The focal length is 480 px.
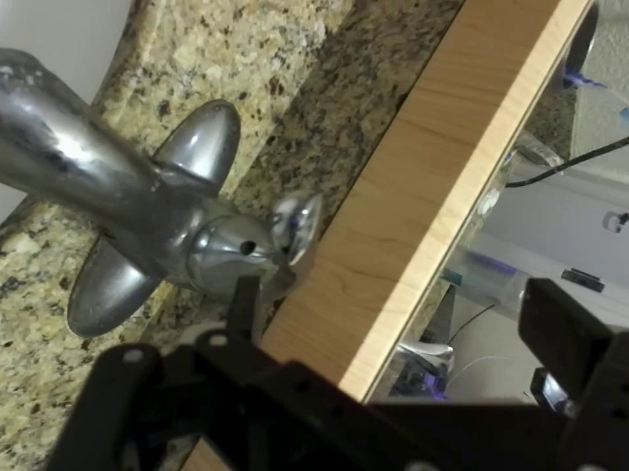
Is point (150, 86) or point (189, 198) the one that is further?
point (150, 86)

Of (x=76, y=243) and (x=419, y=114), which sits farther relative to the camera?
(x=419, y=114)

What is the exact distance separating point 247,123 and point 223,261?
0.405 feet

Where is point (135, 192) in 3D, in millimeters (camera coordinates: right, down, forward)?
(-65, -16, 175)

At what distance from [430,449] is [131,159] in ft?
0.458

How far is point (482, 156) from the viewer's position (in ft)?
0.900

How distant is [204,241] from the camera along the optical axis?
0.224 metres

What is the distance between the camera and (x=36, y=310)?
0.245 meters

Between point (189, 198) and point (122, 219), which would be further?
point (189, 198)

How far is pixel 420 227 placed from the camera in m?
0.263

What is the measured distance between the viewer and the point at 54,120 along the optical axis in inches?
5.70

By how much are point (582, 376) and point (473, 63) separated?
0.225 meters

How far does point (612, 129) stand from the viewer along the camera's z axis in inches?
27.34

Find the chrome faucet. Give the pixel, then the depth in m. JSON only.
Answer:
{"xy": [49, 137], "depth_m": 0.145}

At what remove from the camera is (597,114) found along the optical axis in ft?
2.250

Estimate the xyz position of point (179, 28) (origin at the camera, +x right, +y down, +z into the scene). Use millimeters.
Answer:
(-71, -109, 251)

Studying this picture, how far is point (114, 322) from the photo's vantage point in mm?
274
